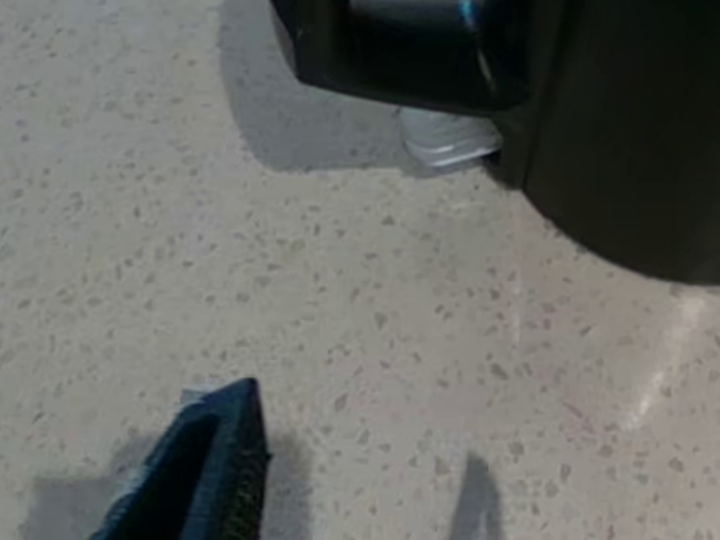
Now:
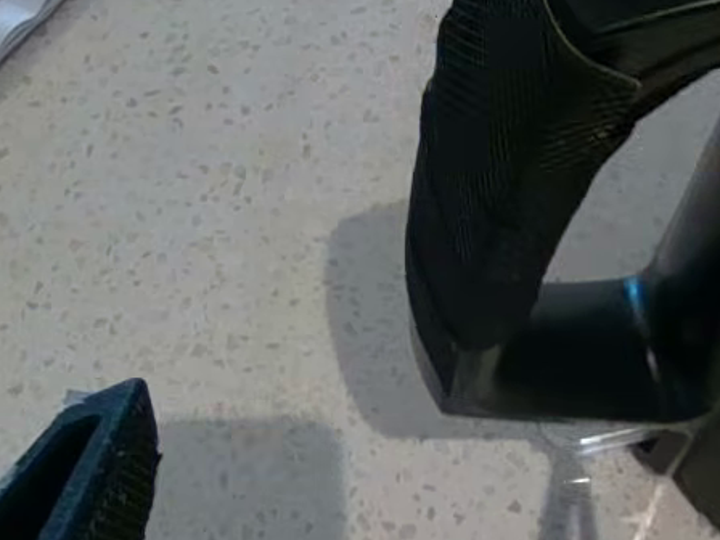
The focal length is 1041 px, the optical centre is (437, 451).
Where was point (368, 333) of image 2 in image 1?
[258, 86]
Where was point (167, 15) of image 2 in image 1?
out of view
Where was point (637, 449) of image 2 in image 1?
[487, 162]
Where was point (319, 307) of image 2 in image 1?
[213, 66]
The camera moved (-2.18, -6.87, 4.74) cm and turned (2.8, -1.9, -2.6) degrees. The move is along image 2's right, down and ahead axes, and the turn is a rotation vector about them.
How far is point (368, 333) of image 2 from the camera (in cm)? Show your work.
Match in image 1: (258, 86)
Lens distortion: small
Corrected for the turn = (258, 86) rotated by (-2.8, 1.9, 2.6) degrees = (311, 137)
Parallax in y = 137 - 333 = -196 px
Pixels from centre = 137 - 451 = -314 px
Depth = (focal length · move down - pixels from centre · move ahead) / parallax = (1041 · (-6.87) - (-314) · 4.74) / (-196) = (-7151.67 - (-1488.36)) / (-196) = -5663.31 / (-196) = 28.9 cm
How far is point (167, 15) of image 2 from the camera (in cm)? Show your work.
Match in image 1: out of view, so can't triangulate
Depth ≈ 31.7 cm
